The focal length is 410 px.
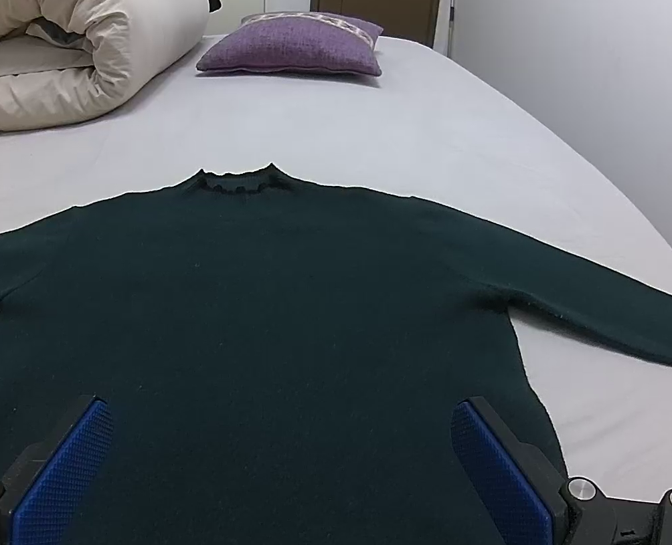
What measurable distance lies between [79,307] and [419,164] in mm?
524

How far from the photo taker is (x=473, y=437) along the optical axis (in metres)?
0.10

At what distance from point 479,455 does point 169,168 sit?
560 mm

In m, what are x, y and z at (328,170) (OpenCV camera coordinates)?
(-0.008, -0.145, 0.581)

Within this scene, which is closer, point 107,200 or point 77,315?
point 77,315

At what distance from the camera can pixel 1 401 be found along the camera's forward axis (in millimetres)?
239

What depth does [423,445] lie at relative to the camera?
279 millimetres

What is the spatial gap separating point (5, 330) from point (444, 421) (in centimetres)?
39.5

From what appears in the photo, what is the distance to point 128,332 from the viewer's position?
31.7 cm

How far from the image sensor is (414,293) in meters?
0.40

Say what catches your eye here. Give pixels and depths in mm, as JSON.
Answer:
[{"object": "dark green long-sleeved sweater", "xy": [266, 307], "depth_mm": 361}]

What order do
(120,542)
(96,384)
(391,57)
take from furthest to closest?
(391,57) → (96,384) → (120,542)

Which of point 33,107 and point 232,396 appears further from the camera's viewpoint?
point 33,107

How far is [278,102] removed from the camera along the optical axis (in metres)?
0.79

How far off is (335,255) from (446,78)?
0.99 metres

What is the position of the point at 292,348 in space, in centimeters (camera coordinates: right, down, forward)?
(-3.5, 6.1, 33.1)

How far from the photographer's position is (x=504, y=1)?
1856mm

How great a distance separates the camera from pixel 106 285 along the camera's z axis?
355 millimetres
